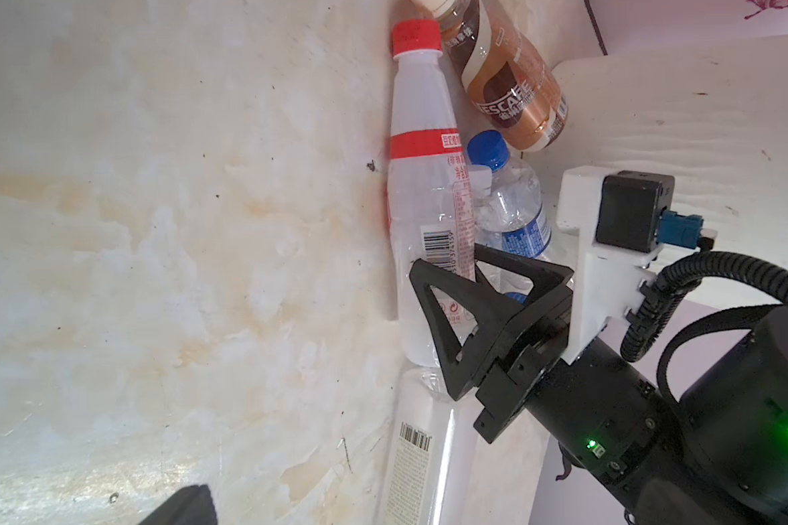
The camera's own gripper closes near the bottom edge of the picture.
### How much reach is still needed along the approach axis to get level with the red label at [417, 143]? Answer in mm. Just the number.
219

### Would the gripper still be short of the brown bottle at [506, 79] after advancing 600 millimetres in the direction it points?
No.

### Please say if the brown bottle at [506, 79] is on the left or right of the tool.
right

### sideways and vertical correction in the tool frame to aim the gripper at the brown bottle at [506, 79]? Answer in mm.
63 to the right, then 50 up

